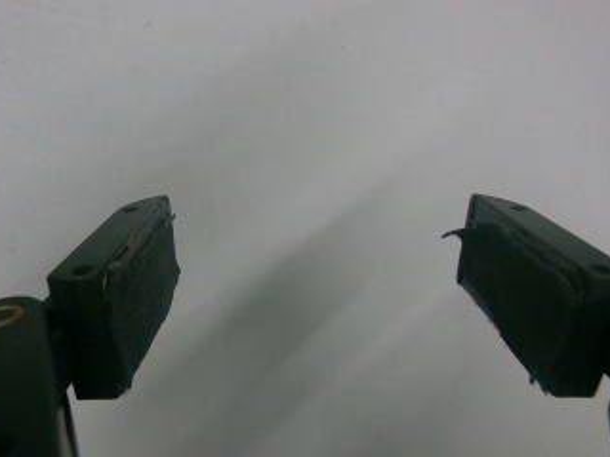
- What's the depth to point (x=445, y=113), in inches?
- About 6.4 in
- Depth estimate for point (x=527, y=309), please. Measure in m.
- About 0.083 m
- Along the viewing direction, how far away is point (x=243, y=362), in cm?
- About 13.3 cm
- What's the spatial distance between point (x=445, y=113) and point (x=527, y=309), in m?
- About 0.100 m
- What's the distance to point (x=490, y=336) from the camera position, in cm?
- About 14.7 cm
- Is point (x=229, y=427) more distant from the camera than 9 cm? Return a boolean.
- True
